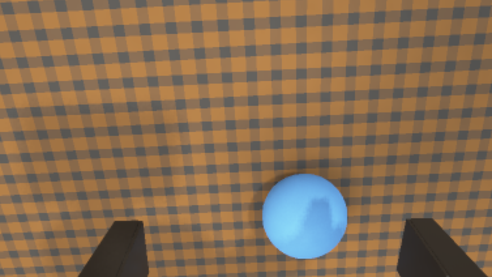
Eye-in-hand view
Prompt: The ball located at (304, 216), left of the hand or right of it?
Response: Right.

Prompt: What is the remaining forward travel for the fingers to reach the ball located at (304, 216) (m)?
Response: 0.058 metres.

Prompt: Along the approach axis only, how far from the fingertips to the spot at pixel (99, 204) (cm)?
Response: 9.9 centimetres.

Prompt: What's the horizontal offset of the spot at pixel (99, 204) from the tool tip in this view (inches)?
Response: Left: 3.5 inches.

